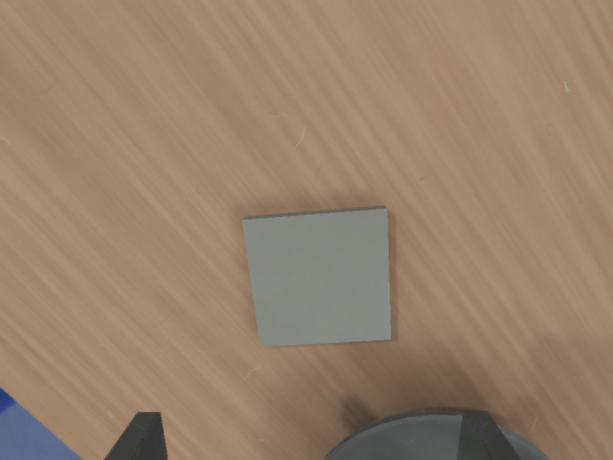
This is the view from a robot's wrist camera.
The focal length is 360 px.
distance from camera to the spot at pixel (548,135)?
About 181 millimetres.
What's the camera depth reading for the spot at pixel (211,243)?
Somewhere near 203 millimetres.
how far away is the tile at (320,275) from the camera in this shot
194 millimetres.
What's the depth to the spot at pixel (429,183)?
Roughly 189 millimetres.
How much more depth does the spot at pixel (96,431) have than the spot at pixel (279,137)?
Roughly 49 millimetres farther from the camera.
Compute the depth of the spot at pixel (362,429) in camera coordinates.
189 millimetres.
